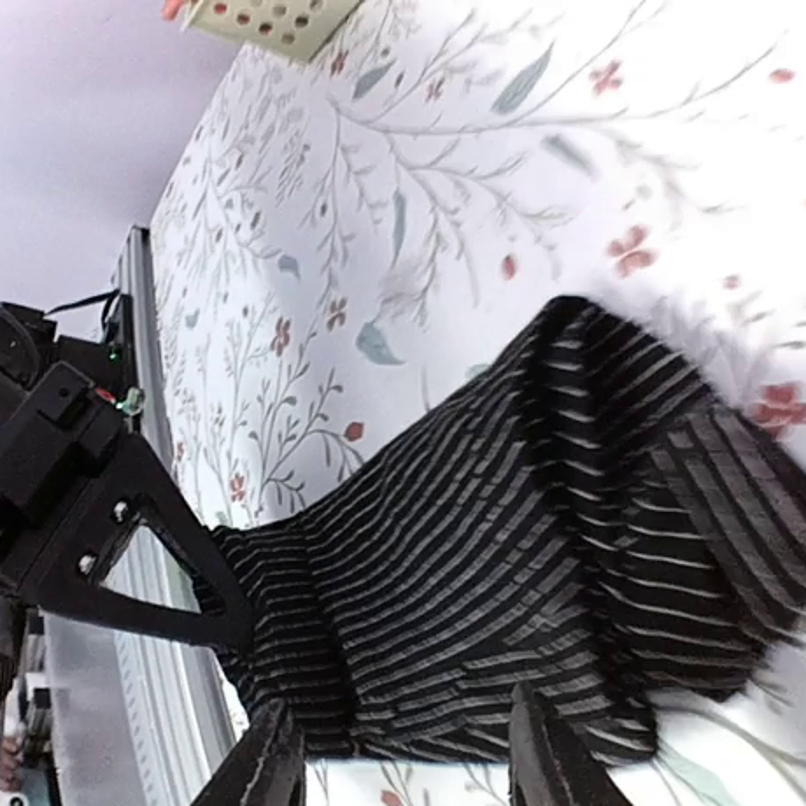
In the left-right direction, how far is the cloth near (582, 533) from the fingers in millimetres? Just the number. Count right as positive.
38
Would moving the gripper 20 mm in its pointing direction leave it still before the cloth near (582, 533)?
Yes.
What vertical offset, in the gripper frame, lies between the cloth near (582, 533) and the gripper's approach axis in millimetres? Just the number. Use signs: + is up.
13
